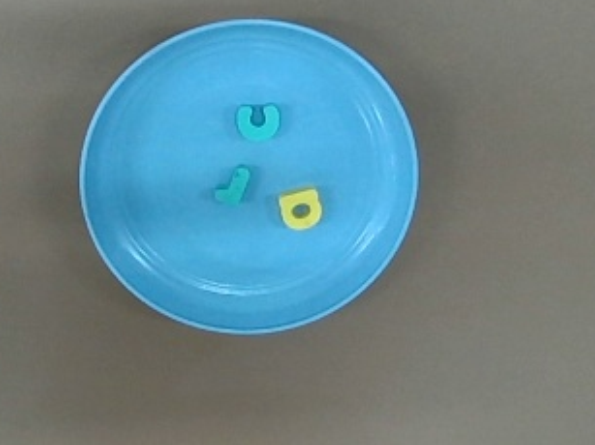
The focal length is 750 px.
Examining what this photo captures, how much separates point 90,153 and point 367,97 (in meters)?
0.162

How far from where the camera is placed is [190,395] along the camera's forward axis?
20.51 inches

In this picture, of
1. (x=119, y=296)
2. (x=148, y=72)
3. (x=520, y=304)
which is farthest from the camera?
(x=520, y=304)

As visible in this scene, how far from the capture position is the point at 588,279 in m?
0.521

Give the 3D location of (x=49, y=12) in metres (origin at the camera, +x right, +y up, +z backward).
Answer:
(-0.140, 0.119, -0.406)

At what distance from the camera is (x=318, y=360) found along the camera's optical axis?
1.710ft

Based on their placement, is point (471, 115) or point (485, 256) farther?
point (485, 256)

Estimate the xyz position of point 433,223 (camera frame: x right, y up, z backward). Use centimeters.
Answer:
(8.4, 0.0, -49.0)

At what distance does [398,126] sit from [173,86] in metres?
0.130

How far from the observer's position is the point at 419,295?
510 mm

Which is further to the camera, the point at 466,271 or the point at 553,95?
the point at 466,271

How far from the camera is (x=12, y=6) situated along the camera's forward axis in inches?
15.84

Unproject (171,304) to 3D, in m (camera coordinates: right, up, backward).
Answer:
(-0.080, -0.052, -0.468)

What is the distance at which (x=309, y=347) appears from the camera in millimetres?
516

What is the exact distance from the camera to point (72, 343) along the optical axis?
493mm

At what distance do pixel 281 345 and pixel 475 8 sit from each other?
24.4 centimetres

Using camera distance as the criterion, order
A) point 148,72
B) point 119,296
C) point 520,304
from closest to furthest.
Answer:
point 148,72 → point 119,296 → point 520,304

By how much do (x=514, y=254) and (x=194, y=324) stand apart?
21.0 cm

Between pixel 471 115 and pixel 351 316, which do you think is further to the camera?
pixel 351 316

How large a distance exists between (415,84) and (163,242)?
0.588 ft

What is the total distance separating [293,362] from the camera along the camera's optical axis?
520mm

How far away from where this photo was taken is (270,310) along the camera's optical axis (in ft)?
1.584

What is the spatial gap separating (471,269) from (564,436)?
6.30 inches
